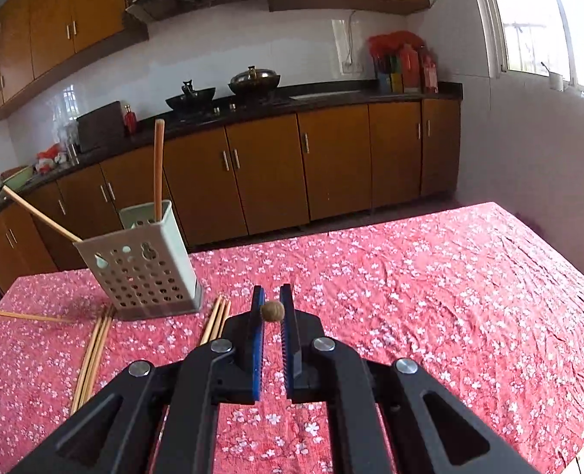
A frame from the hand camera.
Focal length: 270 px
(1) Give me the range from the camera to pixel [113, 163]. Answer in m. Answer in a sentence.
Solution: The z-distance from the camera to pixel [113, 163] is 1.194 metres.
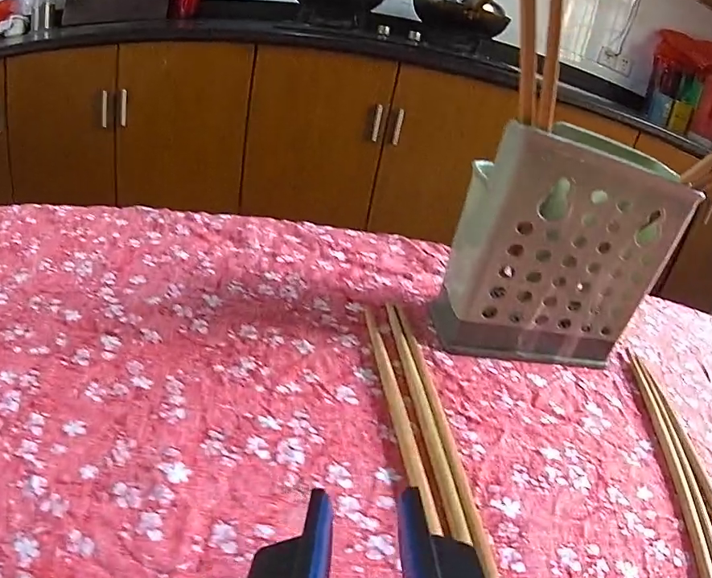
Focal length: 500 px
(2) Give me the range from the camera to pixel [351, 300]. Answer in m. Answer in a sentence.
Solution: The z-distance from the camera to pixel [351, 300] is 0.326 metres.
